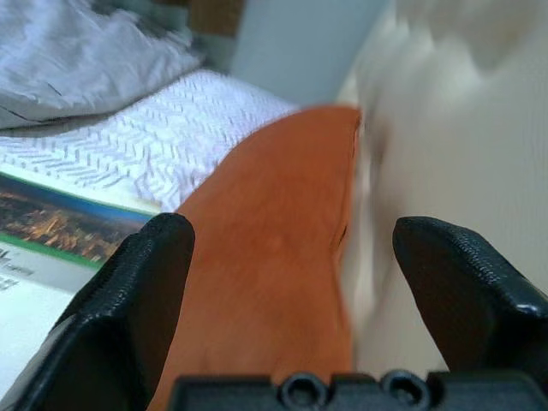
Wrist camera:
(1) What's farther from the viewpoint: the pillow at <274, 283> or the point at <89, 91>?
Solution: Looks like the point at <89, 91>.
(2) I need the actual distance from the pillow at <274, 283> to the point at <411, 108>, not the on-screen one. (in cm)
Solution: About 24.2 cm.
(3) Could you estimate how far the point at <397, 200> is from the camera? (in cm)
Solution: The point at <397, 200> sits about 28.1 cm away.
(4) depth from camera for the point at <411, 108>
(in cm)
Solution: Maybe 34.7 cm.
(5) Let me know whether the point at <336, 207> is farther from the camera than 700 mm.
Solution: Nope
